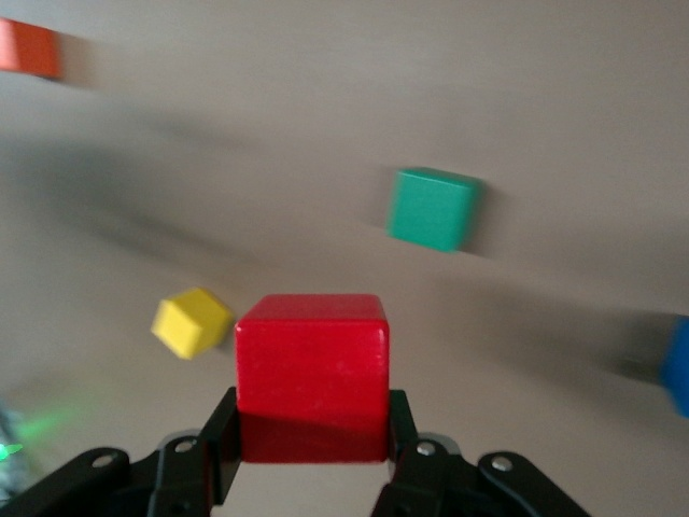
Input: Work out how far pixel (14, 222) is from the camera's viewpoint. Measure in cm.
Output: It's 60.8 cm away.
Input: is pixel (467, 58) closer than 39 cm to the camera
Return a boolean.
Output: true
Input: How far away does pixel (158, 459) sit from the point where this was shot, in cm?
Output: It's about 11.5 cm away.
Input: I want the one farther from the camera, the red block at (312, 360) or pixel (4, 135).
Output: Pixel (4, 135) is the farther one.
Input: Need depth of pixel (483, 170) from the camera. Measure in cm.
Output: That's 30.8 cm.
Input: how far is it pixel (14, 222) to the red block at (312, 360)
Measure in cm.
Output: approx 67.9 cm
